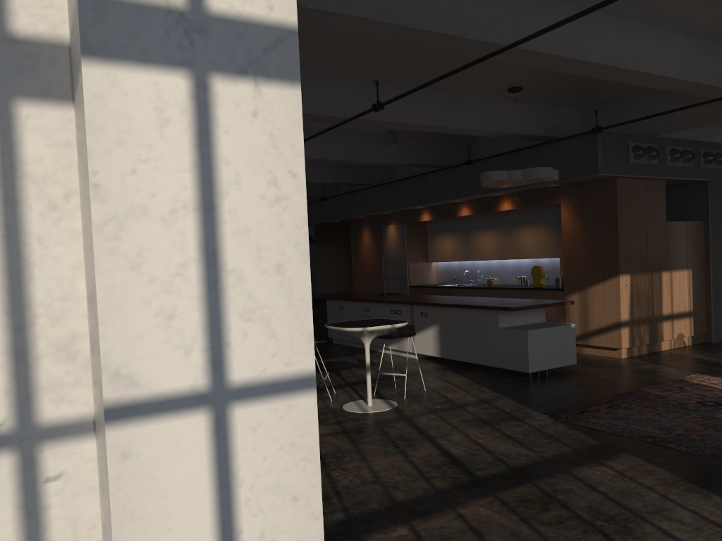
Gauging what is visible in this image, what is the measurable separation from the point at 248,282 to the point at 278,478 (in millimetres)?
397

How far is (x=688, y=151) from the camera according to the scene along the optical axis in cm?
985

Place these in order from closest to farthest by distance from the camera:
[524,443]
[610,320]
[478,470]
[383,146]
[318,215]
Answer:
[478,470], [524,443], [610,320], [383,146], [318,215]

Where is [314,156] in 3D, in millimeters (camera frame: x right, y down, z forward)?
(-1267, -2216, 10852)

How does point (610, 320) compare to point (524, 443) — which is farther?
point (610, 320)

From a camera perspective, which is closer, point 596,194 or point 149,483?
point 149,483

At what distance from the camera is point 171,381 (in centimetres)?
113

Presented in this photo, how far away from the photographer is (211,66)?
1168mm

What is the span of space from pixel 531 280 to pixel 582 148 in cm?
336

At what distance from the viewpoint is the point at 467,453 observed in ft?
17.1

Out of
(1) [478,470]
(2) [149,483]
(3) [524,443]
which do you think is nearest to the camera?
(2) [149,483]

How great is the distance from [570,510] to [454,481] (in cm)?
91

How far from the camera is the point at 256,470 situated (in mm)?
1221

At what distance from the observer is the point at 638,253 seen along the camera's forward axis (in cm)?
949

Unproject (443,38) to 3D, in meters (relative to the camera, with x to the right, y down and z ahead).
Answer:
(0.47, -2.05, 5.19)

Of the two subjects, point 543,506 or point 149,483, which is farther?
point 543,506

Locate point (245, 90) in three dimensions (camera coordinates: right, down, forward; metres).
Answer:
(-0.27, -0.37, 1.20)

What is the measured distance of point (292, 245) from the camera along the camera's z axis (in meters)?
1.26

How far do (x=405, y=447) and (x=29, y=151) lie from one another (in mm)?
4713

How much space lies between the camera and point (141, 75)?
3.61 feet

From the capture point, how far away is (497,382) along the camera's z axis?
8.08 m

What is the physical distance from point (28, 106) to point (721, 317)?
1136cm

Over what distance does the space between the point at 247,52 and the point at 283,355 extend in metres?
0.59
